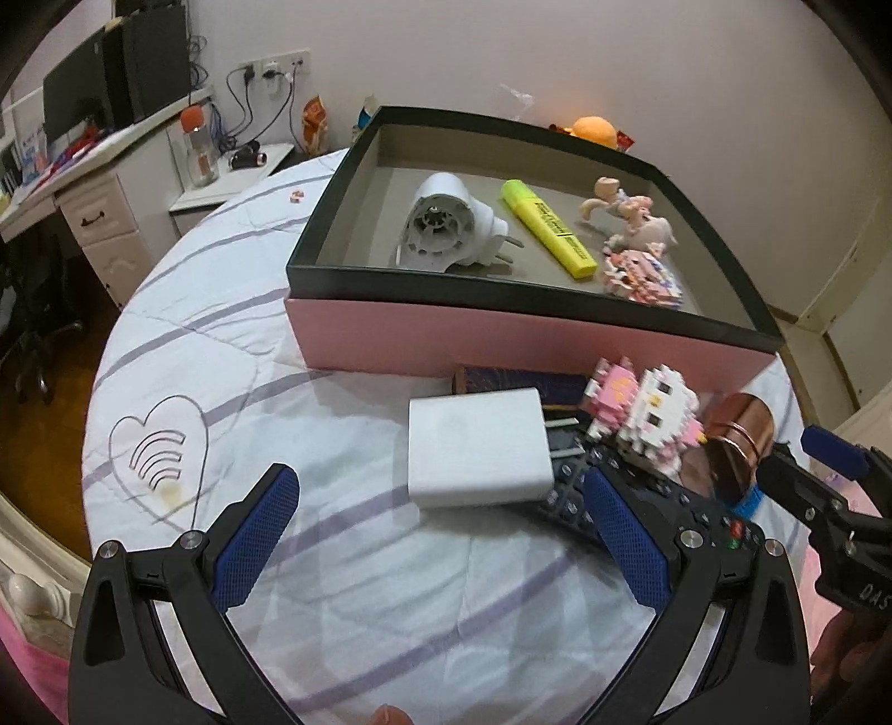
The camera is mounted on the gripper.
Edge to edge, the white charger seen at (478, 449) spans 4.9 cm.
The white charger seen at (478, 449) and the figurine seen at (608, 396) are 5.9 cm apart.
